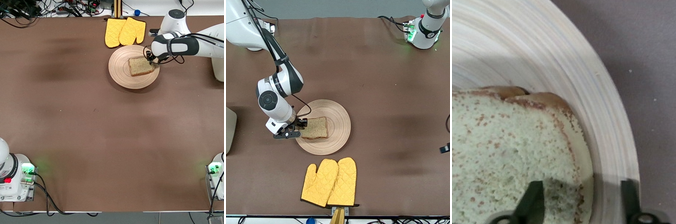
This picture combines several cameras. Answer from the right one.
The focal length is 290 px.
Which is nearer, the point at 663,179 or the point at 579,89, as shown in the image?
the point at 579,89

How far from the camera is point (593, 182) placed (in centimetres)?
16.5

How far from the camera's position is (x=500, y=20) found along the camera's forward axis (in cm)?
16.7

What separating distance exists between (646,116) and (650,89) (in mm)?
18

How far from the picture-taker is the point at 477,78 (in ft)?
0.629

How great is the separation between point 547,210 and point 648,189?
0.234 ft

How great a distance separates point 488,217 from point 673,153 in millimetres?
120

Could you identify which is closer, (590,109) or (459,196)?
(590,109)

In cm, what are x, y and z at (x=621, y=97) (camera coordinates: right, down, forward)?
(3.8, -1.0, 18.4)

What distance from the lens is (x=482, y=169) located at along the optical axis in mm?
173

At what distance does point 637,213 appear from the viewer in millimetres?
120

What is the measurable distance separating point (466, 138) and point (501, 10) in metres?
0.076

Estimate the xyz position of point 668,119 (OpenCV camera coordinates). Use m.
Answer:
(0.068, 0.005, 0.180)

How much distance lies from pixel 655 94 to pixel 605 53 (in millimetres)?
42

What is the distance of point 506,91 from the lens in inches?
6.63

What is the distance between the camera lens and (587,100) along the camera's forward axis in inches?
6.22

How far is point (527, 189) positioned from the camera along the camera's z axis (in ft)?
0.504

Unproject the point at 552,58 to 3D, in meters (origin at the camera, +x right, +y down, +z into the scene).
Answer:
(-0.006, -0.030, 0.160)

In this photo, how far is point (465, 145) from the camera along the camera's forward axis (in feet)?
0.566

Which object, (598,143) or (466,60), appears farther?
(466,60)

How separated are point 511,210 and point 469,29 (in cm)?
11.0
